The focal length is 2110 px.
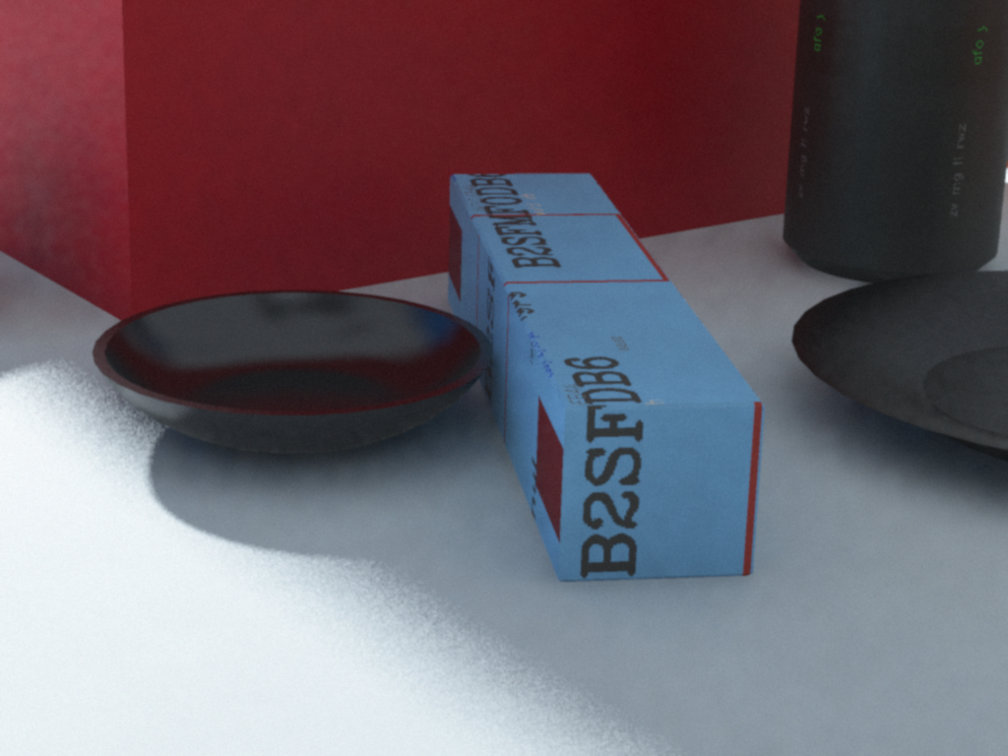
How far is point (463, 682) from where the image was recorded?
39.6 centimetres

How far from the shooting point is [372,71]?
2.024 ft

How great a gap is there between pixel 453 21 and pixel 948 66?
14.7 cm

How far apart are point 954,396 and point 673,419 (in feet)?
0.46

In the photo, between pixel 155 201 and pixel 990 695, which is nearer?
pixel 990 695

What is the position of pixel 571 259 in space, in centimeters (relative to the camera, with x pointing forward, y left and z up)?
(52.9, -1.7, 3.0)

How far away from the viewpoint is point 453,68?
63.4cm

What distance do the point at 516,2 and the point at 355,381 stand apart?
156 millimetres

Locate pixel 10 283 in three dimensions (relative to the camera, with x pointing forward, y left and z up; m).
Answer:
(0.630, 0.147, 0.028)

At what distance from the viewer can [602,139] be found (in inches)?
26.61

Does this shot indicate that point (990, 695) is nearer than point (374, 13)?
Yes

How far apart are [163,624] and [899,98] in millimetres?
312

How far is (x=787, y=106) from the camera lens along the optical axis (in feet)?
2.36

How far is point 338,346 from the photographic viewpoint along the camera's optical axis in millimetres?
556

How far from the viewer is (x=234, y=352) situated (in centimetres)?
55.1

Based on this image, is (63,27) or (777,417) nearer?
(777,417)

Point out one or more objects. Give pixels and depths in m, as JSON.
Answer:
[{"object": "bowl", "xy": [292, 367], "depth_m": 0.551}]

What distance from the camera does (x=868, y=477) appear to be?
50.0cm
